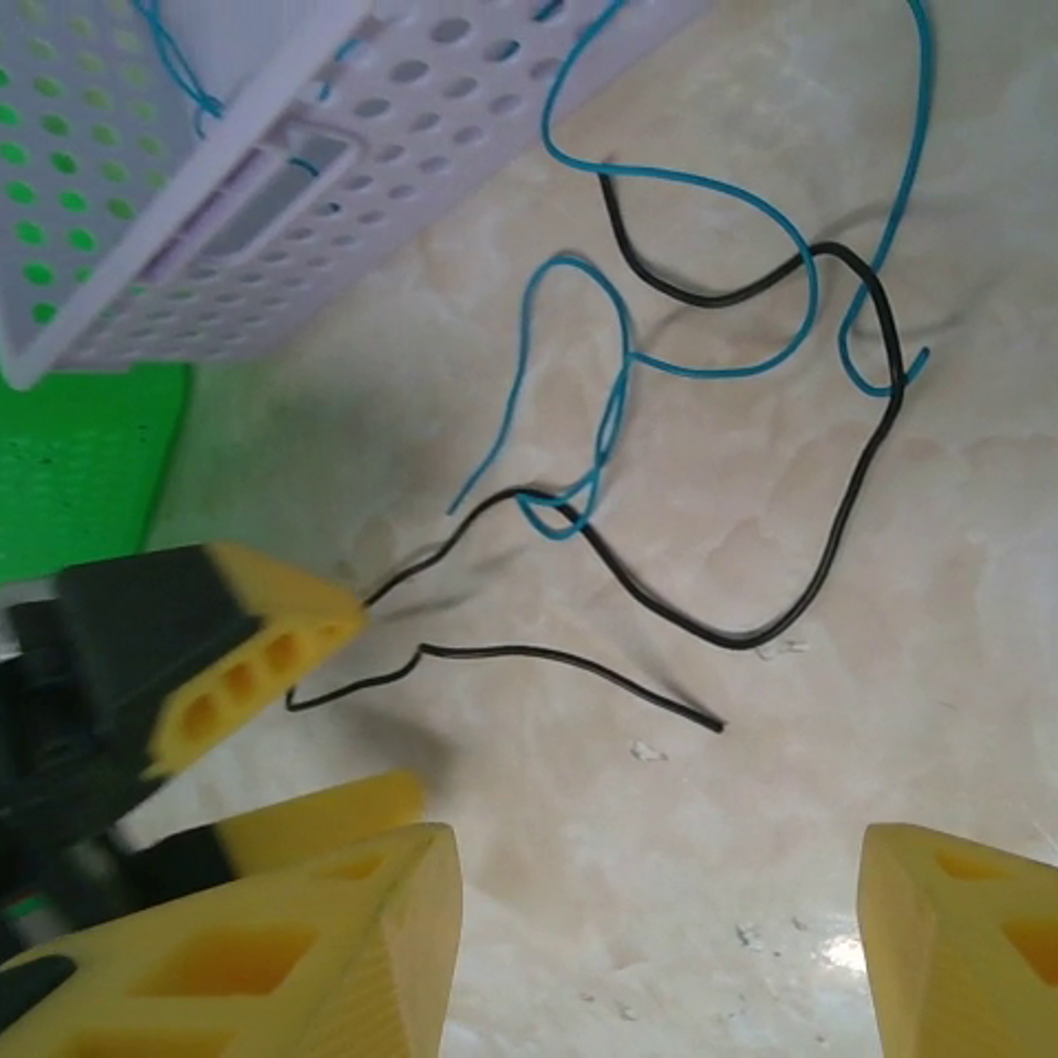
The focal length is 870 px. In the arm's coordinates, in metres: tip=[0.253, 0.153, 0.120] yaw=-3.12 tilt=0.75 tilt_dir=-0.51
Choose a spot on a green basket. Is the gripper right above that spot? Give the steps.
Green basket: at (60, 463)
Going straight down, the gripper lands at: (988, 667)
Gap right in the image: about -0.333 m
Gap up in the image: about 0.041 m
Image right, in the arm's axes = (cos(yaw), sin(yaw)) = (cos(-3.12), sin(-3.12)) = (-1.000, -0.022)
Image up, in the arm's axes = (-sin(yaw), cos(yaw)) = (0.022, -1.000)
Move = gap right * image right + gap up * image up = -0.333 * (-1.000, -0.022) + 0.041 * (0.022, -1.000) = (0.334, -0.034) m
New position = tip + move = (0.253, 0.153) + (0.334, -0.034) = (0.587, 0.119) m
Distance to move = sqrt(0.334^2 + (-0.034)^2) = 0.336 m
Lined up (within 0.02 m)? 0.336 >= 0.02, so no
